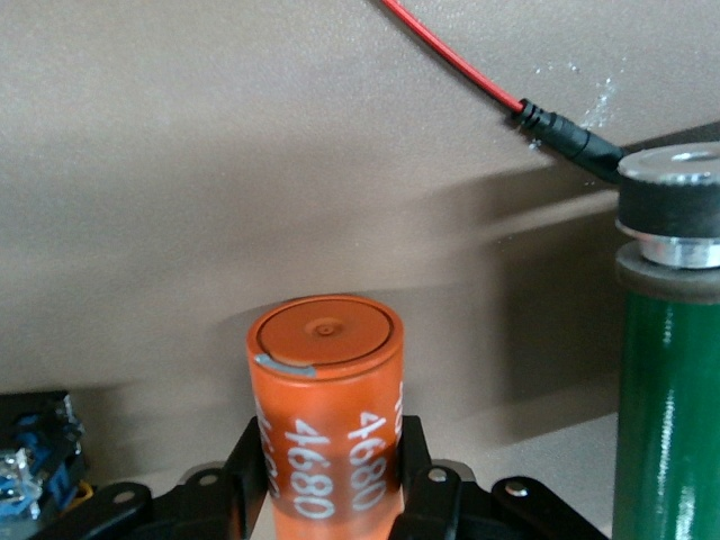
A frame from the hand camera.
What's the as-the-crow-flies distance from pixel (673, 393) to the upright orange cylinder at (325, 388)? 3.3 inches
How much extra depth does pixel (156, 435) have over pixel (692, 168)? 2.9 inches
Find which of pixel (521, 396) and the upright orange cylinder at (325, 388) lies farther from the camera. pixel (521, 396)
